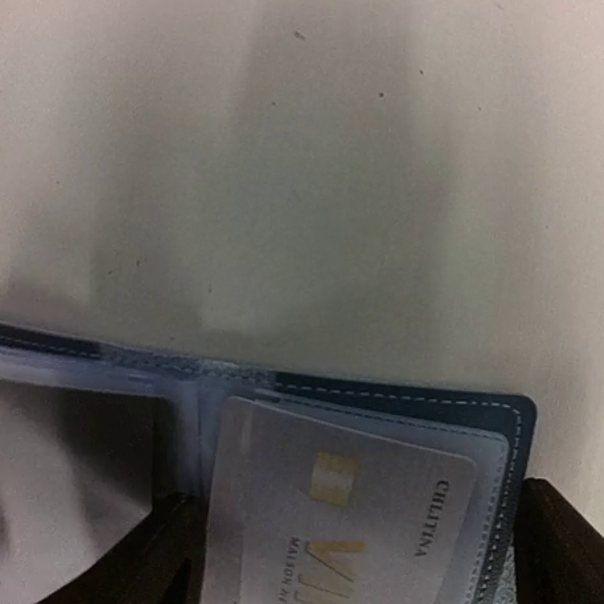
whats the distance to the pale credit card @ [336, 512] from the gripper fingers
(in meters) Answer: Around 0.006 m.
